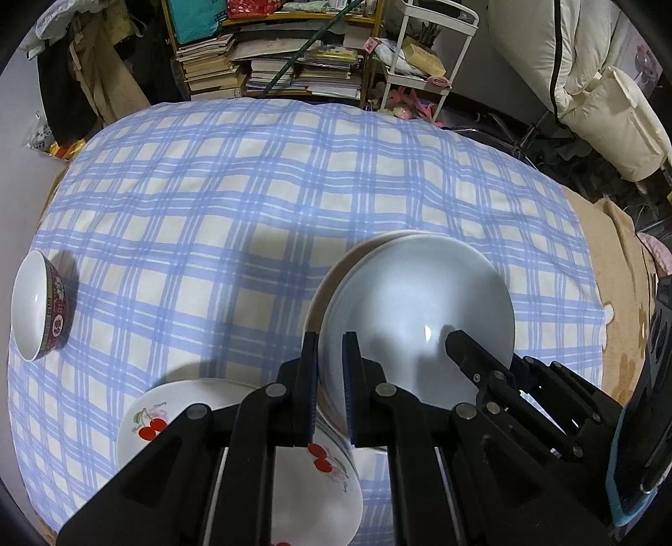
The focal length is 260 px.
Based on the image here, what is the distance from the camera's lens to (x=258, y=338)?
183 millimetres

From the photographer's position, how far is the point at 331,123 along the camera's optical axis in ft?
0.887

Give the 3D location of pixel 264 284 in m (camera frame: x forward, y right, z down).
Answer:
(0.196, -0.052, 0.008)

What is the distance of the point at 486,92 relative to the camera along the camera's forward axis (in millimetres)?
858

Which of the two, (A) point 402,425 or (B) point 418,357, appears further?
(B) point 418,357

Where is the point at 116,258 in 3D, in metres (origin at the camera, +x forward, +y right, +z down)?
(0.188, -0.212, -0.015)

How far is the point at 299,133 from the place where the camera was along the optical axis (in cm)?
25.7

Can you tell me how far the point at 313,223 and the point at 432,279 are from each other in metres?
0.114

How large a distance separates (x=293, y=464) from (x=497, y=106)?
1.506m

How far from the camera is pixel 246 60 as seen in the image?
2.128 ft

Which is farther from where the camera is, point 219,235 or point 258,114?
point 258,114

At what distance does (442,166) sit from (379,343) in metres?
0.218

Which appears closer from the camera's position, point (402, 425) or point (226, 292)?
point (402, 425)

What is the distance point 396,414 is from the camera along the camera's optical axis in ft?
0.216

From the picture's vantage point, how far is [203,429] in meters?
0.058

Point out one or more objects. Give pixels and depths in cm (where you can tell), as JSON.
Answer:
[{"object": "checked cloth", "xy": [252, 177], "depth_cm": 22.9}, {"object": "red bowl", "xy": [40, 303]}, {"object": "cherry plate", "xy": [151, 424], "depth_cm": 13.2}]

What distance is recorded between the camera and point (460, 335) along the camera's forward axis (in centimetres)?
14.2

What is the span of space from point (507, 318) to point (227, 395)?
0.178 m
